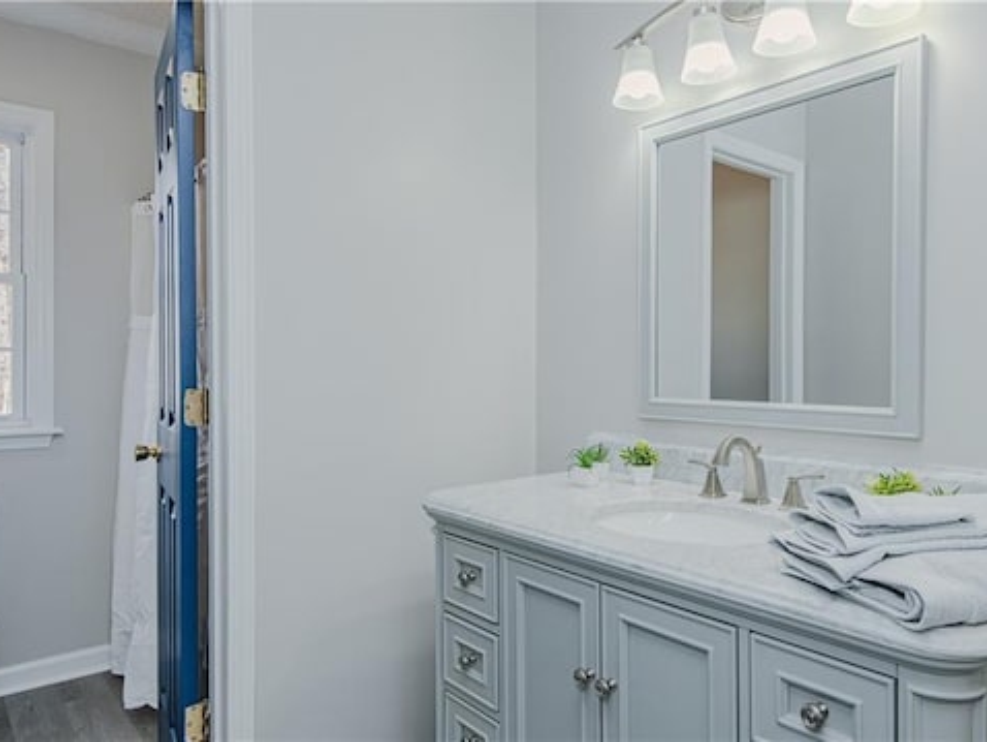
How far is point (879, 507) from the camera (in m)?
0.972
